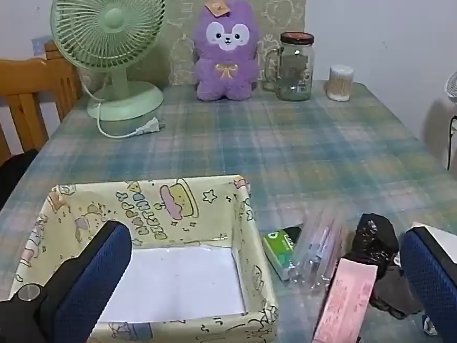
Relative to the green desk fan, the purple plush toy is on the right in the image.
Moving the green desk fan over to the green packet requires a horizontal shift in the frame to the right.
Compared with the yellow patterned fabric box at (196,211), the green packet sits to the right in the photo.
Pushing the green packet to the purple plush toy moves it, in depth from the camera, farther
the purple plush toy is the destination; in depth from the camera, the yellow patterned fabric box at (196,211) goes farther
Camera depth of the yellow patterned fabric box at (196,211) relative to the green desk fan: closer.
